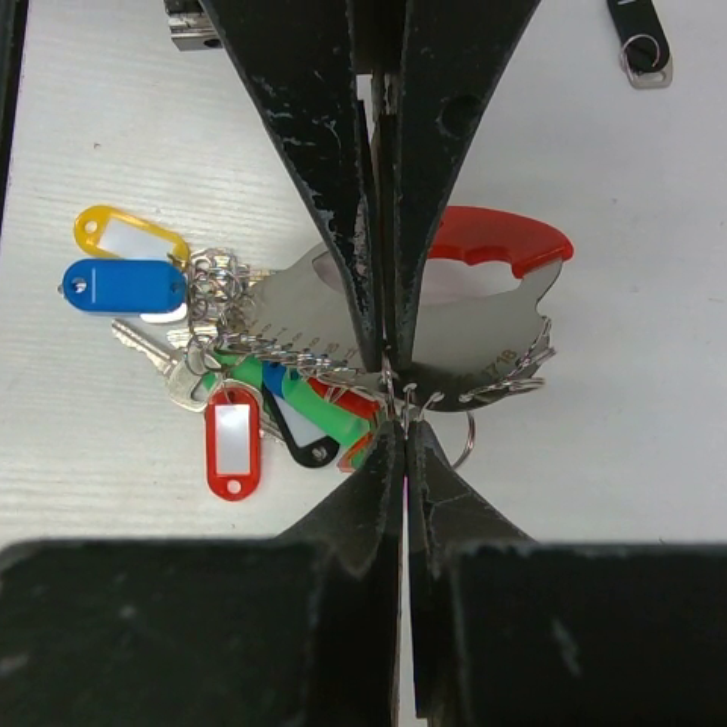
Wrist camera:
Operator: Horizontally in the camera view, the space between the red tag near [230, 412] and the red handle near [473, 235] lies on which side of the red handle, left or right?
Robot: left
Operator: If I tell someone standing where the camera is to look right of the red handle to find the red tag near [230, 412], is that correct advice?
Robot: no
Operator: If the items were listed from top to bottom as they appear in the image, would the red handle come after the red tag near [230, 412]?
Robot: no
